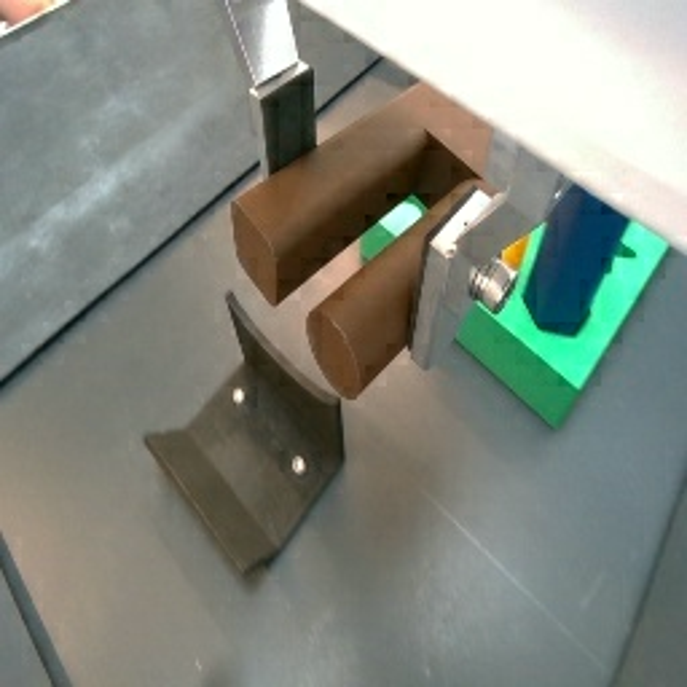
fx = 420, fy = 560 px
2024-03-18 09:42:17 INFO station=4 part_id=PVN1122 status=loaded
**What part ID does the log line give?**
The part ID in the log line is PVN1122.

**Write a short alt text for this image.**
A robot gripper with a brown two-pronged part between its jaws, near a dark bracket on a grey surface.

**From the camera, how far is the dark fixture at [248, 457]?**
35 centimeters.

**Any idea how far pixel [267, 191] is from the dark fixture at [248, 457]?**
24 centimeters.

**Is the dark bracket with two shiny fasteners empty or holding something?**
Empty

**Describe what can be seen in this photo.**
A gripper's metal jaws are on either side of a brown U-shaped part with two thick prongs, above a grey surface. A dark bracket-like fixture with two shiny fasteners is on the surface nearby. At the right there is a green block with a dark blue object above it, and a pale, blurry shape covers the top right corner.

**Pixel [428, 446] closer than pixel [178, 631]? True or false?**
False.

